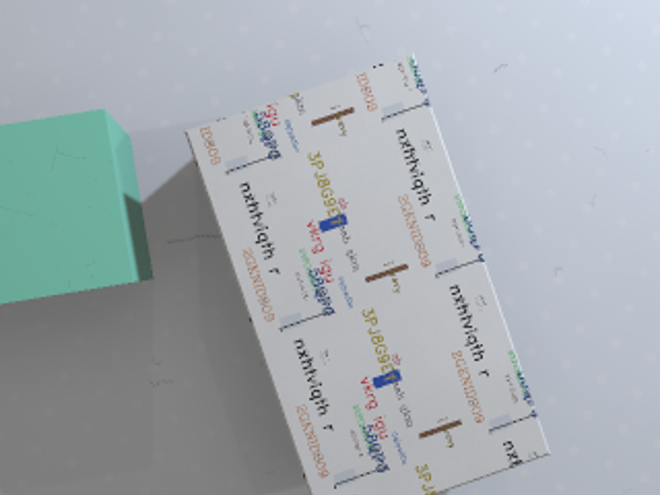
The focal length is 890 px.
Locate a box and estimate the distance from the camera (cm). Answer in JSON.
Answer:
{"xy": [368, 293], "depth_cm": 27.7}

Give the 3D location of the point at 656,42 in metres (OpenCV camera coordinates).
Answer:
(0.125, -0.078, 0.353)

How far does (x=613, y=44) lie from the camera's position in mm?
351

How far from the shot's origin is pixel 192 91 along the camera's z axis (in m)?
0.336

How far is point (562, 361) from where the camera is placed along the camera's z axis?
1.139 ft

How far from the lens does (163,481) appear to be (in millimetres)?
332

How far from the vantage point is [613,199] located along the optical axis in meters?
0.350

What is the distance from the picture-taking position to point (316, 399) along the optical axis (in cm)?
27.5

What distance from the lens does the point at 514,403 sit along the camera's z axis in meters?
0.280

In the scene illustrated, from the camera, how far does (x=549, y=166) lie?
348 millimetres
